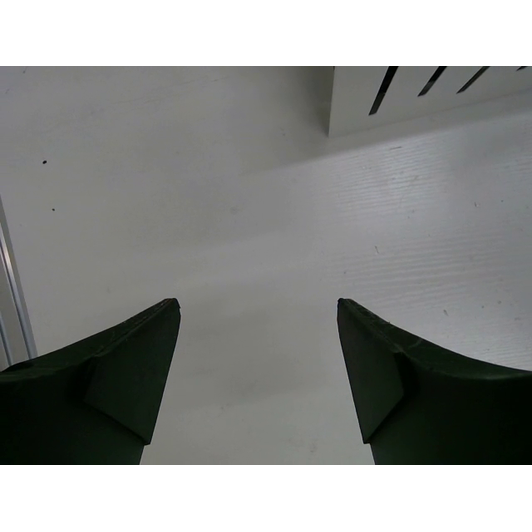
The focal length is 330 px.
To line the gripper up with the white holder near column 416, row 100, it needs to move 11 centimetres right.
